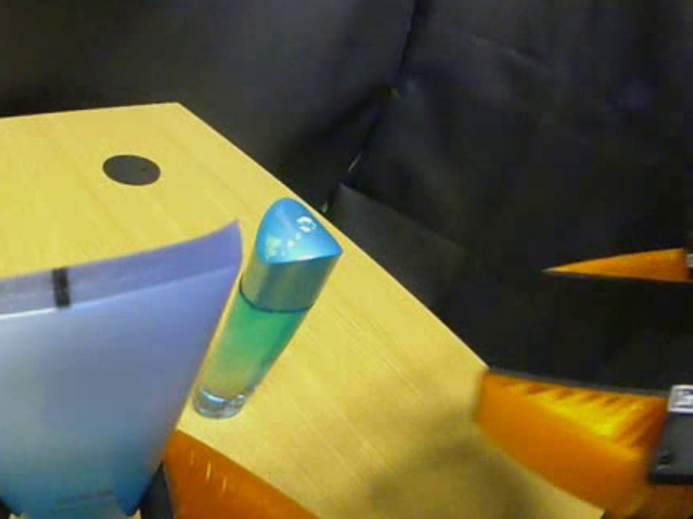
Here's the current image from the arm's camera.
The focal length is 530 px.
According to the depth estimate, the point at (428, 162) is 31 in from the camera.
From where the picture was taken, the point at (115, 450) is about 3 in away.
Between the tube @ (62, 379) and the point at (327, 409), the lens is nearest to the tube @ (62, 379).
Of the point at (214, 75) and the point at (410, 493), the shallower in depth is the point at (410, 493).
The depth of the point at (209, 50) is 22 in.
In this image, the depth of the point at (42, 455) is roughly 3 in.
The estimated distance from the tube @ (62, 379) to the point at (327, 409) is 10 in.
